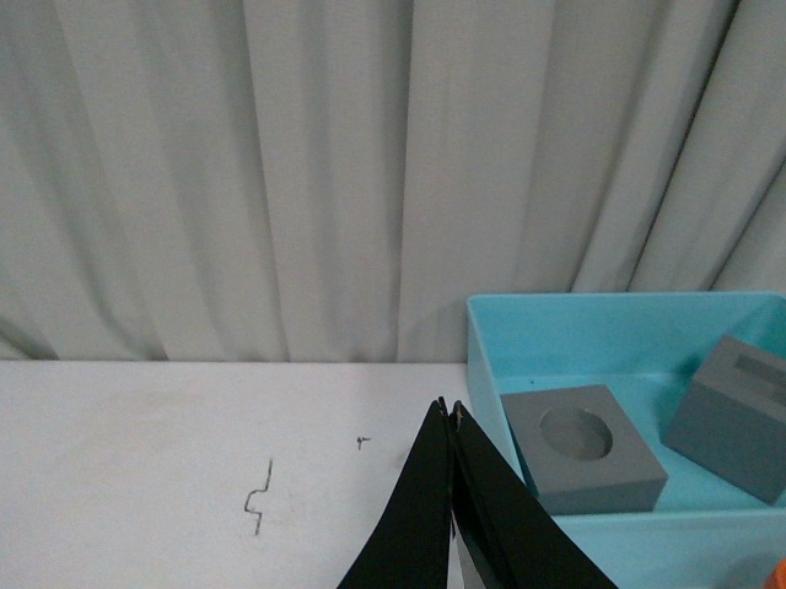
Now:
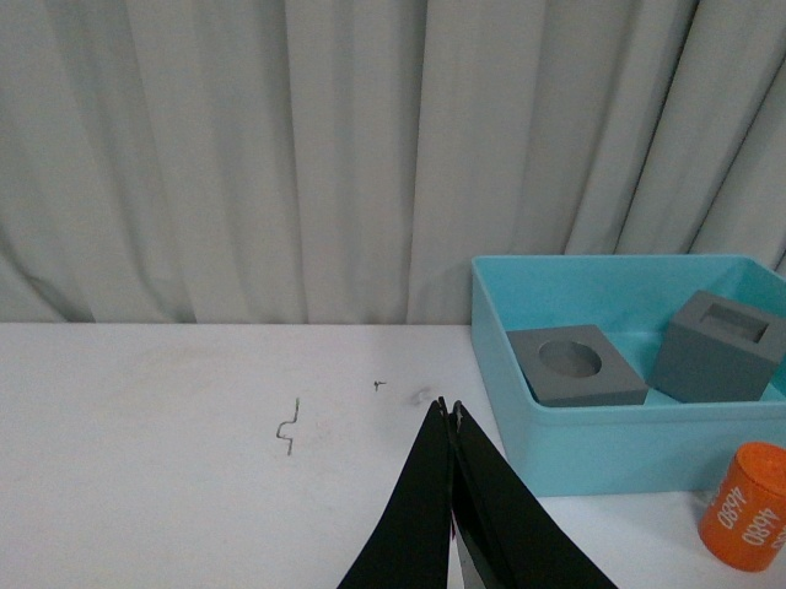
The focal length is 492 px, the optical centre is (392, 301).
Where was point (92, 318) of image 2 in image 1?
[55, 355]
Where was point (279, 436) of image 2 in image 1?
[247, 509]
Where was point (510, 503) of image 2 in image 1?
on the gripper
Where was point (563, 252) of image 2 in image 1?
[570, 288]
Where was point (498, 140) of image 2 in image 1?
[495, 171]
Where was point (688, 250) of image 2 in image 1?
[711, 285]
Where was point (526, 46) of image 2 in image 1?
[528, 64]
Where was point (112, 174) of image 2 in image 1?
[58, 210]
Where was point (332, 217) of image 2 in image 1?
[308, 255]
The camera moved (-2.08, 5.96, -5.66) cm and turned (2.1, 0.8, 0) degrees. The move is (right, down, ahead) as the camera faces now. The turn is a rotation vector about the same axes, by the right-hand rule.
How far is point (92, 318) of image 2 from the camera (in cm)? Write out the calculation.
Match in image 1: (55, 355)
Lens distortion: small
Without the rotation = (55, 355) rotated by (-2.1, -0.8, 0) degrees = (43, 374)
Disparity in y = 374 − 318 = 56 px
Pixels from centre = 374 − 301 = 73 px
Depth = (focal length × move down − pixels from centre × move ahead) / disparity = (492 × 5.96 − 73 × (-5.66)) / 56 = (2932.32 − (-413.18)) / 56 = 3345.5 / 56 = 59.7 cm
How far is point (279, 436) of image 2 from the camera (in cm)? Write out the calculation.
Match in image 1: (247, 509)
Lens distortion: small
Without the rotation = (247, 509) rotated by (-2.1, -0.8, 0) degrees = (237, 532)
Disparity in y = 532 − 436 = 96 px
Pixels from centre = 532 − 301 = 231 px
Depth = (focal length × move down − pixels from centre × move ahead) / disparity = (492 × 5.96 − 231 × (-5.66)) / 96 = (2932.32 − (-1307.46)) / 96 = 4239.78 / 96 = 44.2 cm
